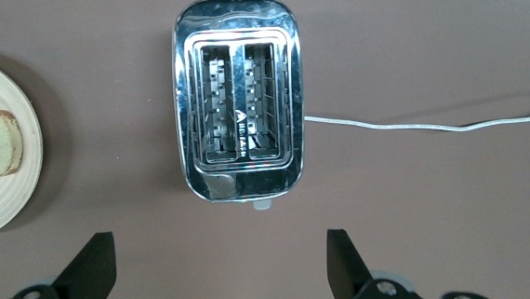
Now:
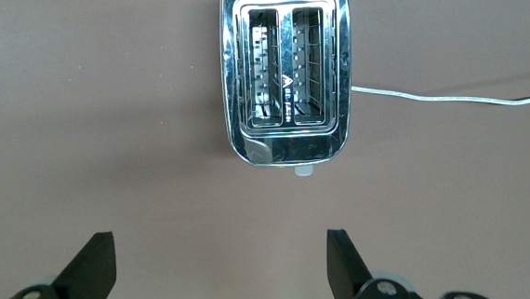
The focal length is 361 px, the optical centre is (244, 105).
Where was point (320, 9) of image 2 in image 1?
[271, 45]
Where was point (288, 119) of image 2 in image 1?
[243, 154]
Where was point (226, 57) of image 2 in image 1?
[179, 93]
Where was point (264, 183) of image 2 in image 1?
[225, 218]
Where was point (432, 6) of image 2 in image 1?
[382, 39]
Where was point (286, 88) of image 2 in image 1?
[240, 122]
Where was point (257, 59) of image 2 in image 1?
[213, 92]
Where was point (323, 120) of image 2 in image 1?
[277, 154]
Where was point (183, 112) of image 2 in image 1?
[140, 146]
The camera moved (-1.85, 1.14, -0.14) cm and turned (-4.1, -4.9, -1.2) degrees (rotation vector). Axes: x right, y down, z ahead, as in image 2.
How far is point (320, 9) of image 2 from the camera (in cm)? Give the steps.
Match in image 1: (271, 45)
Lens distortion: small
Without the rotation = (271, 45) rotated by (4.1, 4.9, 1.2) degrees = (305, 18)
Shift in x = 305 - 320 = -15 px
Pixels from centre = 305 - 244 = 61 px
Depth = (focal length * move right - pixels from centre * move ahead) / shift = (361 * (-1.85) - 61 * (-0.14)) / (-15) = (-667.85 - (-8.54)) / (-15) = -659.31 / (-15) = 44.0 cm
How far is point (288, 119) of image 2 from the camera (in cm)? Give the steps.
Match in image 1: (243, 154)
Lens distortion: small
Without the rotation = (243, 154) rotated by (4.1, 4.9, 1.2) degrees = (273, 128)
Shift in x = 273 - 288 = -15 px
Pixels from centre = 273 - 244 = 29 px
Depth = (focal length * move right - pixels from centre * move ahead) / shift = (361 * (-1.85) - 29 * (-0.14)) / (-15) = (-667.85 - (-4.06)) / (-15) = -663.79 / (-15) = 44.3 cm
